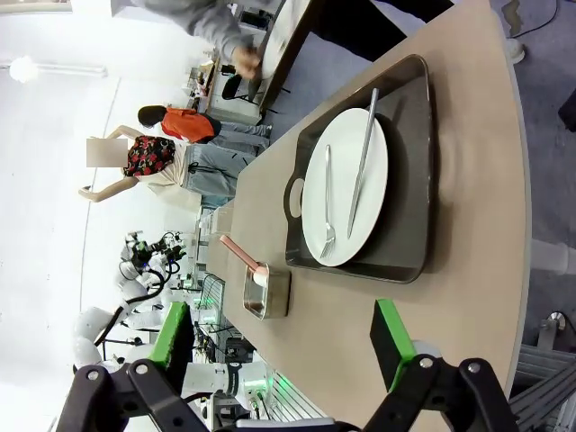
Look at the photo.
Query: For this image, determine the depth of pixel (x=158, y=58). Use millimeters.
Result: 4142 mm
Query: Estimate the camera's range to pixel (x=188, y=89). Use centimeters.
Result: 472.8 cm
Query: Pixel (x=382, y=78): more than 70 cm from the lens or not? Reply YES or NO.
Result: NO
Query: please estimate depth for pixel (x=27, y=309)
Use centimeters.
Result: 361.7 cm
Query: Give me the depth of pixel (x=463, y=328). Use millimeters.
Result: 285 mm
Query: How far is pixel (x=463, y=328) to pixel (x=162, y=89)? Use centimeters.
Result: 548.8 cm
